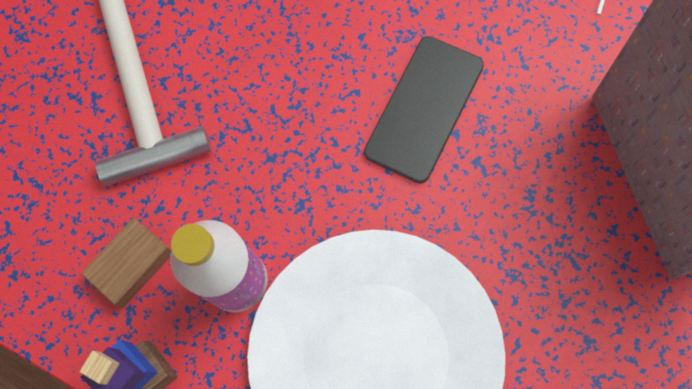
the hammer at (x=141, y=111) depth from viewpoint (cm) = 80.5
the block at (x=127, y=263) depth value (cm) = 76.4
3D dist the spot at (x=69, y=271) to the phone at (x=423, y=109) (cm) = 38.1
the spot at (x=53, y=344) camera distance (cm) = 77.7
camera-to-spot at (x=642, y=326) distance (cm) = 75.1
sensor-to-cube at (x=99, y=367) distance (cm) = 64.1
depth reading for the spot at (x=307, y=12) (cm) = 85.1
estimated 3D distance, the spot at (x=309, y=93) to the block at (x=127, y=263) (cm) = 24.5
